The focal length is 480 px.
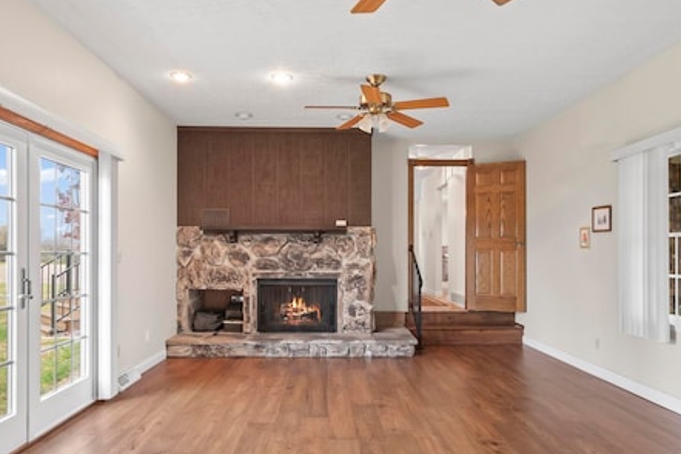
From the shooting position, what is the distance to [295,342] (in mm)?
5814

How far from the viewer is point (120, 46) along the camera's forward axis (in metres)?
3.88

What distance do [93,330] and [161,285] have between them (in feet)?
5.37

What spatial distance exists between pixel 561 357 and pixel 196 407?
4.18 m

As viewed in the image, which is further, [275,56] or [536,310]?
[536,310]

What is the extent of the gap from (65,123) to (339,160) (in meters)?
3.56

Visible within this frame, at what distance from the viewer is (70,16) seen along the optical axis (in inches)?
133

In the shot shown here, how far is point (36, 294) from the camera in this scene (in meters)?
3.22

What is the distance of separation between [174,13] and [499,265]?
5.20 m

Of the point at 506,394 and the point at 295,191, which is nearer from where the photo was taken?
the point at 506,394

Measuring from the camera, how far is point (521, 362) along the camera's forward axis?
555 cm

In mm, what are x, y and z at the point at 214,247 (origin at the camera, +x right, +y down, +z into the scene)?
(-1652, 272, 6352)

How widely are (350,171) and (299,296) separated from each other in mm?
1830

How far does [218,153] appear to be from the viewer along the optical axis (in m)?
6.37

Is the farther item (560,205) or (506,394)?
(560,205)

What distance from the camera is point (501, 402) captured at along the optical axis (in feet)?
13.2

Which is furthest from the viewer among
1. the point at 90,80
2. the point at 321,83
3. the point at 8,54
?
the point at 321,83

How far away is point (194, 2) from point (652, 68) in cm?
371

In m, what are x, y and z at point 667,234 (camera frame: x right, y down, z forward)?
(2.74, 0.07, 4.03)

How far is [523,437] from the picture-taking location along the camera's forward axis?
10.6ft

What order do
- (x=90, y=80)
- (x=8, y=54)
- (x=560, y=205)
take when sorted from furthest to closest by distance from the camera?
1. (x=560, y=205)
2. (x=90, y=80)
3. (x=8, y=54)

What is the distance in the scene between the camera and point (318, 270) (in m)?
6.43

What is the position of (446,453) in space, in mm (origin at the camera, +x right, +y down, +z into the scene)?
(663, 1422, 2957)
